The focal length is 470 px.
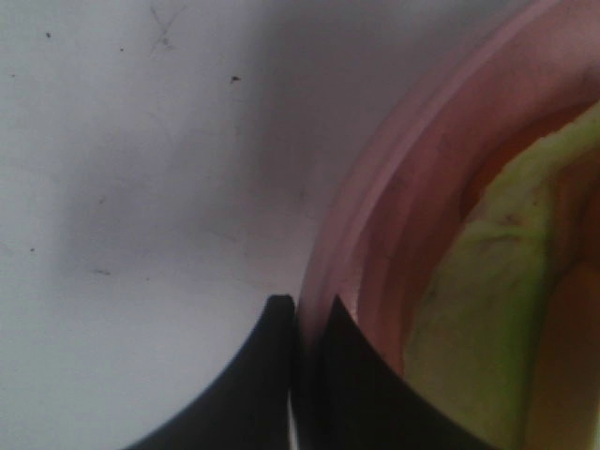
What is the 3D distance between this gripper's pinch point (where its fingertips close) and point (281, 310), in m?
0.02

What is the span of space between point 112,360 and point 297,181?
3.74 inches

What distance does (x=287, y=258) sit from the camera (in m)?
0.18

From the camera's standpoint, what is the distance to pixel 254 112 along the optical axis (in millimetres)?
163

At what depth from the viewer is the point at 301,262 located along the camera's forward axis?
18.8cm

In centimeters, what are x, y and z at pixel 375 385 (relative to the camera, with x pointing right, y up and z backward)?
(1.2, -2.9, -7.6)

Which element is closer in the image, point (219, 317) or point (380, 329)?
point (380, 329)

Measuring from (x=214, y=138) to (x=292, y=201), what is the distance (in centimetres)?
3.8

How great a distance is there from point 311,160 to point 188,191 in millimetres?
46

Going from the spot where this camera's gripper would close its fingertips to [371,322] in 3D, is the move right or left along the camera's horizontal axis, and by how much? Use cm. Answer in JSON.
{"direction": "right", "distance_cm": 1.9}

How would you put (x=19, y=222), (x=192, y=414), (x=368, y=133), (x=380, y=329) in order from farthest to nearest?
(x=368, y=133) → (x=19, y=222) → (x=380, y=329) → (x=192, y=414)

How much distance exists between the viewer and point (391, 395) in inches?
2.90

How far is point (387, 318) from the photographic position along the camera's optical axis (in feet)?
0.41

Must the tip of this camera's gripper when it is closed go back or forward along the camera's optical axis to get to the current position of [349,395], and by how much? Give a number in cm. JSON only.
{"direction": "back", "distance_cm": 4.7}

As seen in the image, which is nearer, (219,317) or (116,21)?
(116,21)

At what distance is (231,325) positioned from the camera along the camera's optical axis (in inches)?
7.33

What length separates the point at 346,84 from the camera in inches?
6.71

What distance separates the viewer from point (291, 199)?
0.582 ft

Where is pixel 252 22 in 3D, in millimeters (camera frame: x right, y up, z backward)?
(-15, 60, -154)

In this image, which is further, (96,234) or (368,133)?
(368,133)

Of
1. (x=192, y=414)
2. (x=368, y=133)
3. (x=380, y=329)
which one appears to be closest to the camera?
(x=192, y=414)

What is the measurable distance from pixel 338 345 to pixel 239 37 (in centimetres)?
10.8

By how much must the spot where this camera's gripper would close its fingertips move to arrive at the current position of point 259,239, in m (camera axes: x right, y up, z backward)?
(-0.016, 0.019, -0.058)

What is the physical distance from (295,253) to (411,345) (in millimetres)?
69

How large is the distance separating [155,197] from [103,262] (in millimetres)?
29

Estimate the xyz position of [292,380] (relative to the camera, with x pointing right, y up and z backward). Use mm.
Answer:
(-2, -37, -101)

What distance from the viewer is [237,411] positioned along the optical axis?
68 millimetres
